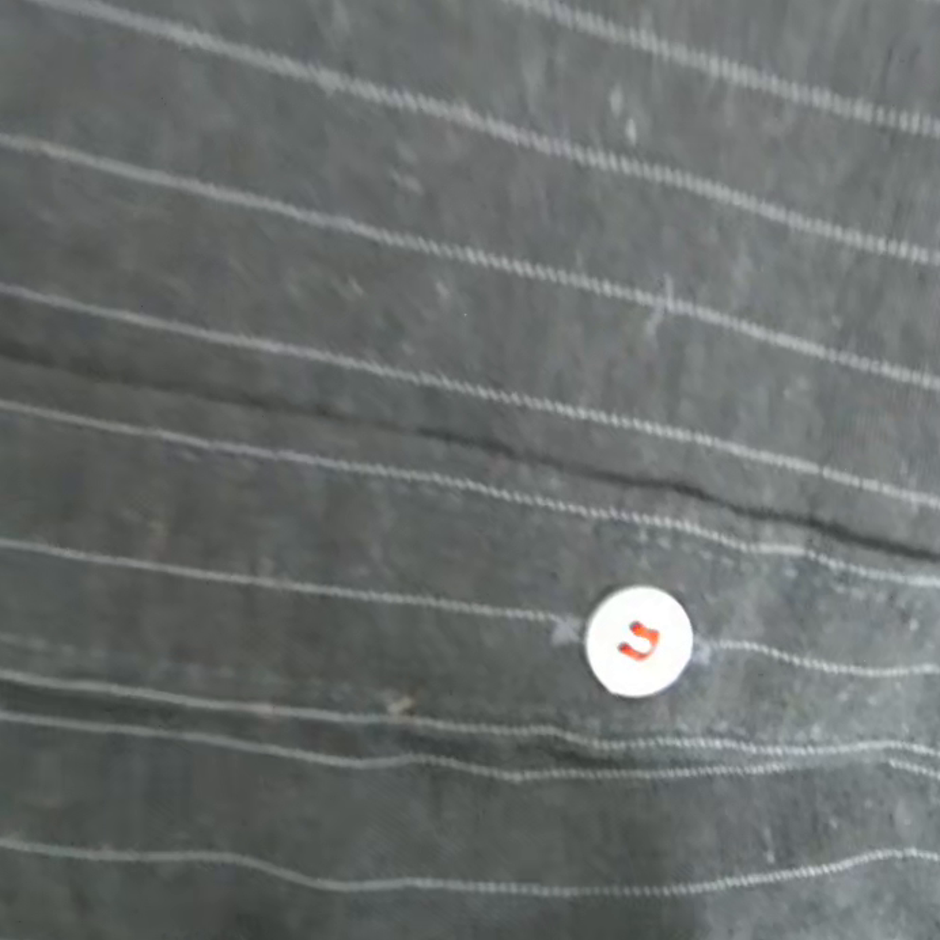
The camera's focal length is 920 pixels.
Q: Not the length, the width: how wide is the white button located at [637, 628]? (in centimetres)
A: roughly 1.2 centimetres
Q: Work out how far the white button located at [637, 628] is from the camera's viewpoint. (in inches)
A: The depth is 3.9 inches.
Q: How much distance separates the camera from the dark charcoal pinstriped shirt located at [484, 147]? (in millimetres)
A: I'd say 89 millimetres.
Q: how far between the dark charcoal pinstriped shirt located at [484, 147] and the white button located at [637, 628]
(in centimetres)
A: They're about 4.9 centimetres apart.
